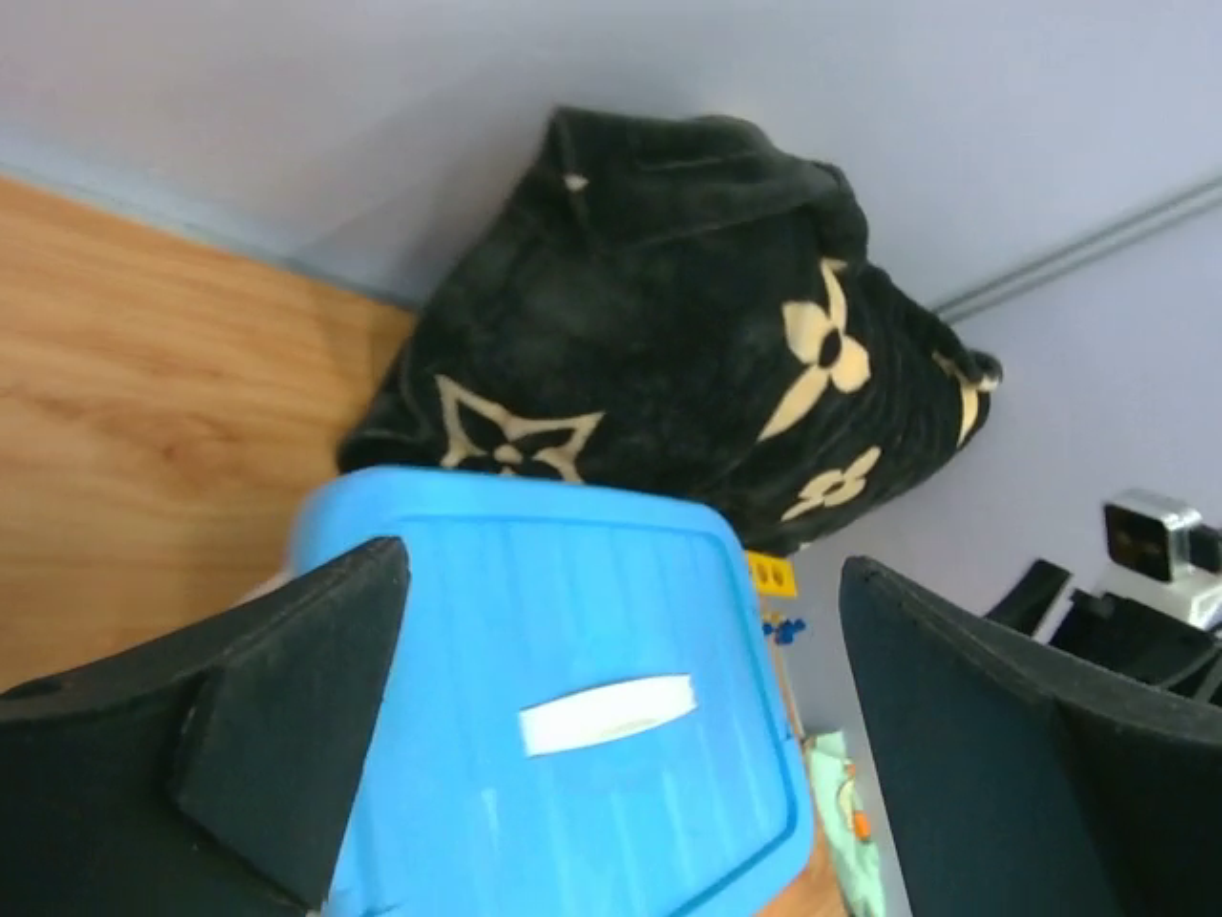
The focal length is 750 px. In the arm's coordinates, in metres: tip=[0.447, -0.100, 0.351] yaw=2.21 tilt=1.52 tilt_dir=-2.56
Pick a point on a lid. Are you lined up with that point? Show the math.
Lid: at (527, 791)
Going straight down, the gripper lands at: (258, 708)
Offset right in the picture ≈ 0.121 m
Offset up in the picture ≈ -0.003 m
Picture right, in the arm's axes = (cos(yaw), sin(yaw)) = (cos(2.21), sin(2.21)) = (-0.597, 0.803)
Picture up, in the arm's axes = (-sin(yaw), cos(yaw)) = (-0.803, -0.597)
Move = offset right * picture right + offset up * picture up = 0.121 * (-0.597, 0.803) + (-0.003) * (-0.803, -0.597) = (-0.070, 0.099) m
New position = tip + move = (0.447, -0.100) + (-0.070, 0.099) = (0.377, -0.001) m
Distance to move = sqrt((-0.070)^2 + 0.099^2) = 0.121 m
Lined up (within 0.02 m)? 0.121 >= 0.02, so no
